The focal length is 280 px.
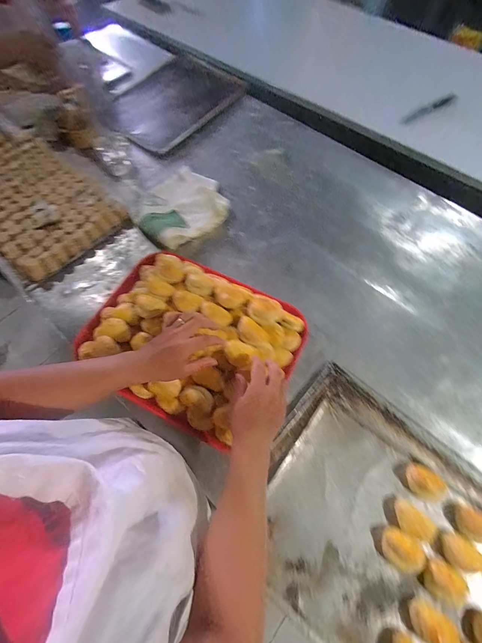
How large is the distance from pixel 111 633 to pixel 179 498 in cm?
18.8

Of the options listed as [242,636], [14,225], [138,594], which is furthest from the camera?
[14,225]

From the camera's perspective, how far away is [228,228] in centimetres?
76.5

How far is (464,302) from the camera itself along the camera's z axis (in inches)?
25.99

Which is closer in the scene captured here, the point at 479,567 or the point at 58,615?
the point at 58,615

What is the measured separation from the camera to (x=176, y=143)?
35.44 inches

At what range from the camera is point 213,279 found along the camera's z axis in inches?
24.88

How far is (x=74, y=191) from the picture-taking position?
0.76 meters

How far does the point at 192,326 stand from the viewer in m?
0.47

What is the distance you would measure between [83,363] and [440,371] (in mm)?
711

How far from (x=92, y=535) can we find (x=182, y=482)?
219 millimetres

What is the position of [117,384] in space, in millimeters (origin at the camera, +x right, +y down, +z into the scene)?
(-196, 101, 446)

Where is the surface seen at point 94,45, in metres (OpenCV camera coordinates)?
(-0.633, -1.188, 1.211)

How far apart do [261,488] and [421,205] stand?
85.5 centimetres

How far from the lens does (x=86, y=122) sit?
2.923 feet

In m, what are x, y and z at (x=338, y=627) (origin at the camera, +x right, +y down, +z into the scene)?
(0.149, 0.467, 0.429)

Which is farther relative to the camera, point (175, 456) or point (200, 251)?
point (200, 251)

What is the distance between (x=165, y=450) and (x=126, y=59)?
1.46 meters

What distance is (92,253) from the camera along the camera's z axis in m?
0.73

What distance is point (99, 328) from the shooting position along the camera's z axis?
1.908 feet

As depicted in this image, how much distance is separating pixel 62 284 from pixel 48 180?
0.33m

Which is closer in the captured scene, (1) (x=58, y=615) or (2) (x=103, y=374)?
(1) (x=58, y=615)

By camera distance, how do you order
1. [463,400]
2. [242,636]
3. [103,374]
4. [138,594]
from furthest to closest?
[463,400] → [103,374] → [242,636] → [138,594]
